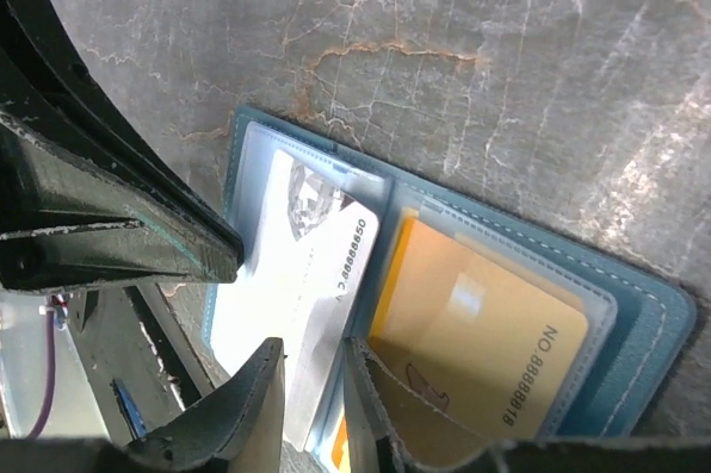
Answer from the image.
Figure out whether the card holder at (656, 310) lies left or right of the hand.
Right.
